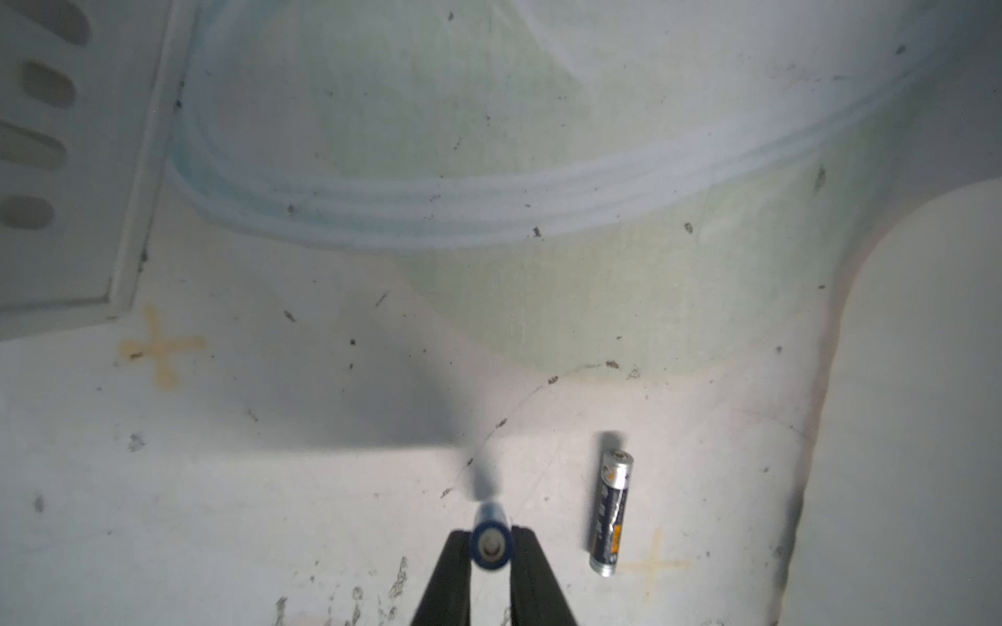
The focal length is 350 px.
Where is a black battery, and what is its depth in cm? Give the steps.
Pixel: (611, 514)
Edge pixels: (601, 575), (618, 449)
Apparent size = sqrt((618 - 601)^2 + (575 - 449)^2) = 127 px
Physical size: about 4.5 cm
Distance = focal length * physical size / apparent size = 350 * 4.5 / 127 = 12.4 cm
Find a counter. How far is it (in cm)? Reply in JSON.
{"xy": [272, 489], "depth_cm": 11.7}
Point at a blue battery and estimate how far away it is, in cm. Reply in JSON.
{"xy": [491, 550], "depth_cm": 8.5}
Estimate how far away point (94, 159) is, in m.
0.080
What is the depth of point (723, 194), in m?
0.112
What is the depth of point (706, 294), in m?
0.119
